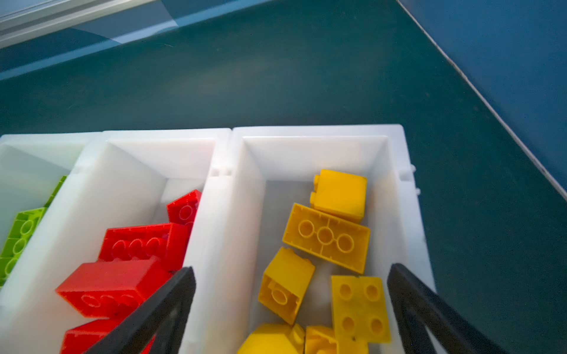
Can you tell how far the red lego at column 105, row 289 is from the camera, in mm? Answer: approx. 119 millimetres
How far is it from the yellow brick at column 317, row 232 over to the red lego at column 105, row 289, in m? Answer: approx. 0.141 metres
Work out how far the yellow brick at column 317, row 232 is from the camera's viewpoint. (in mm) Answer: approx. 159 millimetres
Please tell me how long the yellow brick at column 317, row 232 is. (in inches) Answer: approx. 2.6 inches
